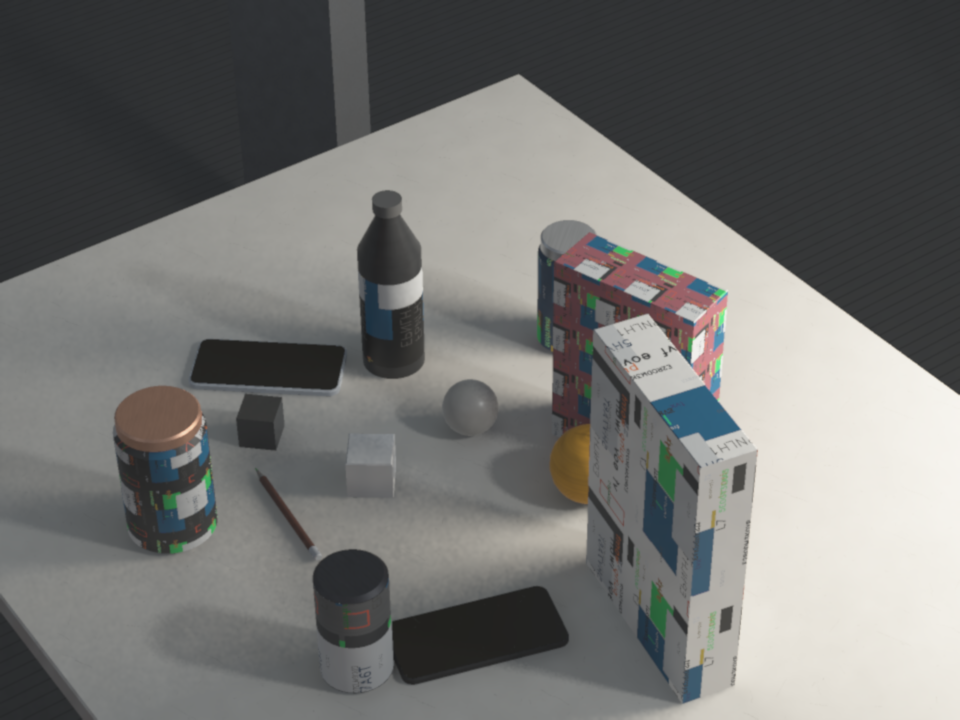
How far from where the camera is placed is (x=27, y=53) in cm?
441.4

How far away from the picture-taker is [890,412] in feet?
7.320

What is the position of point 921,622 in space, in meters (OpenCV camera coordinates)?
(0.404, 0.240, 2.008)

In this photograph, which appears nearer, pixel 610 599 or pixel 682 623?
pixel 682 623

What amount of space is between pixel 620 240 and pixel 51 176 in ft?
6.225

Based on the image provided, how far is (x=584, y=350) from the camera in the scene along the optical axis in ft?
6.927

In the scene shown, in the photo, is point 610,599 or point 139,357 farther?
point 139,357

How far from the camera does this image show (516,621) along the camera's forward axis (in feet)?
6.569

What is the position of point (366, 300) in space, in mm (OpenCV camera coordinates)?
(-115, -60, 2224)

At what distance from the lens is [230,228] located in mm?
2482

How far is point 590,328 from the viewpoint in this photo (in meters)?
2.089

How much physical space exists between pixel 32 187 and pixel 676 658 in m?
2.432

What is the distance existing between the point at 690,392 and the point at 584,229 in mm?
458

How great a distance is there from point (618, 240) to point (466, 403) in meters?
0.377

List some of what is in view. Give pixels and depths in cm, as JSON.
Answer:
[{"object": "cube", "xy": [260, 422], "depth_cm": 217.3}, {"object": "block", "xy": [371, 465], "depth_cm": 211.3}]

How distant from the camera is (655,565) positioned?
1.903 m

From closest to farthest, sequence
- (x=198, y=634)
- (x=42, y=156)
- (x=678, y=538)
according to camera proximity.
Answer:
(x=678, y=538) → (x=198, y=634) → (x=42, y=156)

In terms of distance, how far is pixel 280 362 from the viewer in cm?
228.7
